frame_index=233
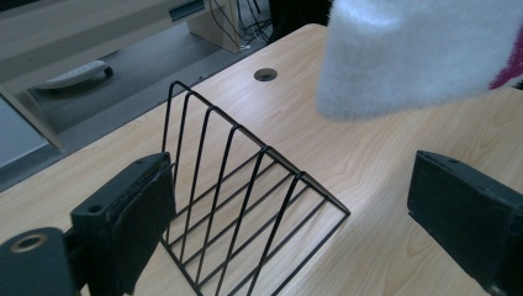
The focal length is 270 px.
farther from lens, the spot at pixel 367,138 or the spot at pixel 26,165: The spot at pixel 26,165.
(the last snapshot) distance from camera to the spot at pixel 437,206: 74 millimetres.
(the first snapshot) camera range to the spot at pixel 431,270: 280 millimetres.
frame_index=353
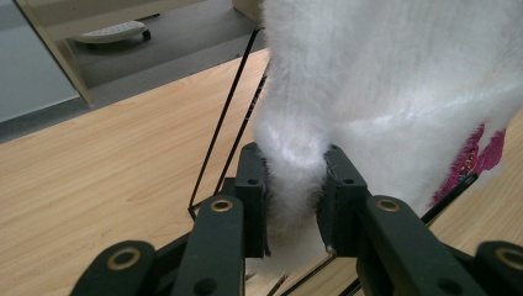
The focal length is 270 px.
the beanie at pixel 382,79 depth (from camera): 95 millimetres.
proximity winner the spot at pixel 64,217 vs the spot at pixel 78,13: The spot at pixel 64,217.
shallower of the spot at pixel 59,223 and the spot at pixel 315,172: The spot at pixel 315,172.
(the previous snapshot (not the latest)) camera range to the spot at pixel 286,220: 333 millimetres.
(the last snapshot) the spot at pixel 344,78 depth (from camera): 85 millimetres.
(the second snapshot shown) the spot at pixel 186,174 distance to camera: 321 millimetres.
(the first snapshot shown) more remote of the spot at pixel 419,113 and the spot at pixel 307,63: The spot at pixel 307,63.
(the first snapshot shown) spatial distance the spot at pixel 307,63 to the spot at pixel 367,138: 235 millimetres.
